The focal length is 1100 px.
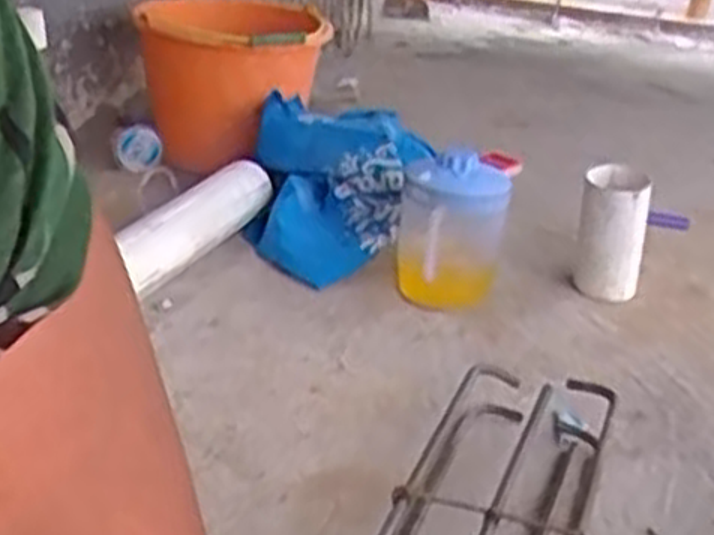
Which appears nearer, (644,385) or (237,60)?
(644,385)

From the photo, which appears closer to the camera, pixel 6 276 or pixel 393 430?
pixel 6 276

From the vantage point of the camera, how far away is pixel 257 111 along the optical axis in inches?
66.34

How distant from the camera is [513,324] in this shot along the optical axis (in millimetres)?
1330

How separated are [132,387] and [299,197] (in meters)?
1.273

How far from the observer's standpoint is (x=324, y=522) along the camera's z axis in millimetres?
919

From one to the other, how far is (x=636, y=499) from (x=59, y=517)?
0.828 metres

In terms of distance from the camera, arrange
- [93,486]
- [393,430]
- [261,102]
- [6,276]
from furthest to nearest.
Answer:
[261,102] > [393,430] > [93,486] > [6,276]

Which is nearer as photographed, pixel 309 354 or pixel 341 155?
pixel 309 354

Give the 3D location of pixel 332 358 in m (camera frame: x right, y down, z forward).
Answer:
(-0.027, 0.101, 1.213)

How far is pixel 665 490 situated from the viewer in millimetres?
1009

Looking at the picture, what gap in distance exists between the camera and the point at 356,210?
1563 millimetres

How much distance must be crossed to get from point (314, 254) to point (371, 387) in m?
0.312

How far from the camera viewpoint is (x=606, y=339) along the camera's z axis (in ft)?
4.438

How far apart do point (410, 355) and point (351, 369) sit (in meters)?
0.074

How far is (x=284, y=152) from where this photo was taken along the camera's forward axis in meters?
1.595

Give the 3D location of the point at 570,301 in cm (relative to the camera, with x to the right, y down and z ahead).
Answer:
(28.6, 4.6, 146.6)

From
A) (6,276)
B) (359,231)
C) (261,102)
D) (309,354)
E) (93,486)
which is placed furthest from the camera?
(261,102)

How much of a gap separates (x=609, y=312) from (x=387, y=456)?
54.3 cm

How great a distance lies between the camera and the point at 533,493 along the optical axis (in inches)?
39.30

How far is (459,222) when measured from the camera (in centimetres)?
134.1

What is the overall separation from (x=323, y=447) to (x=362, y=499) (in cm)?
9.4

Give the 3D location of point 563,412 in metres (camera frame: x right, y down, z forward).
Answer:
(0.205, 0.145, 1.092)
